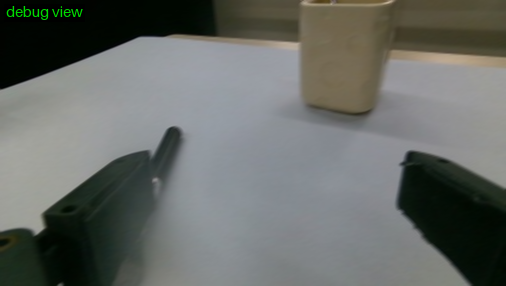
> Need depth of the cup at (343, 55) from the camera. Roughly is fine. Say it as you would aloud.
twenty-four centimetres
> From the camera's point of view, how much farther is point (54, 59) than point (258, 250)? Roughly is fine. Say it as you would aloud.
sixty-two centimetres
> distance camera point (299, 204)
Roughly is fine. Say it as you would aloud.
nineteen centimetres
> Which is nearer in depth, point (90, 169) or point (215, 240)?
point (215, 240)
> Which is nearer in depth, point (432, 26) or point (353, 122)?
point (353, 122)
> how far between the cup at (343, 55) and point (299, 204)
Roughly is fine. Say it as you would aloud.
fourteen centimetres
